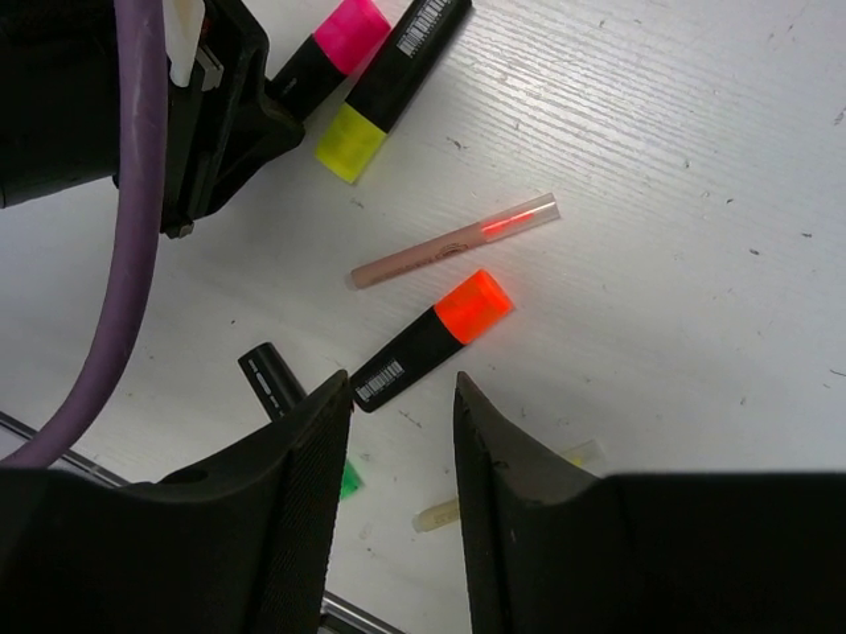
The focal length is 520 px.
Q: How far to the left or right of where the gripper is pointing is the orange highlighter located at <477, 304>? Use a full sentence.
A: With respect to the gripper tips, the lateral displacement of the orange highlighter located at <477, 304> is 3.3cm to the right.
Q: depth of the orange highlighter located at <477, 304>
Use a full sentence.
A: The orange highlighter located at <477, 304> has a depth from the camera of 26.5cm.
